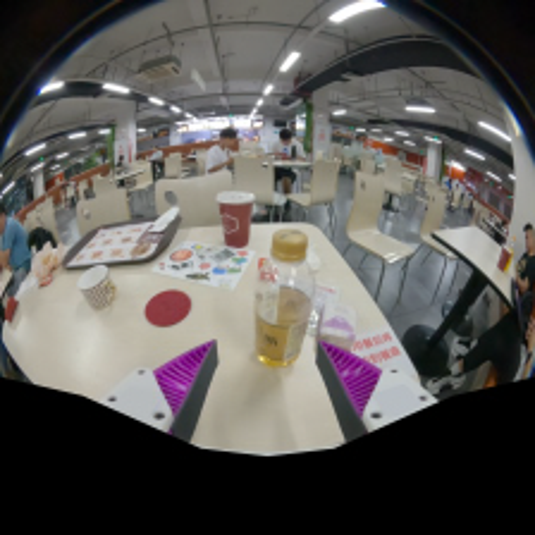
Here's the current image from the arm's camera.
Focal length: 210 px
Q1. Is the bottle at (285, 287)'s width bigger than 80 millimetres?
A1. No.

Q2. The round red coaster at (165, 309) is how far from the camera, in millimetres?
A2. Around 331 millimetres.

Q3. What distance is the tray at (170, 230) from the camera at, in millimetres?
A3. Around 537 millimetres.

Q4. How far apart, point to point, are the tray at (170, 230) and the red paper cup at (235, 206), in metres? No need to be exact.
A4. Around 0.22 metres.

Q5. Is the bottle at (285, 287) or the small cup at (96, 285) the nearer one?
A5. The bottle.

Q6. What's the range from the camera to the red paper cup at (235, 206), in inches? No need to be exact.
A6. Around 18 inches.

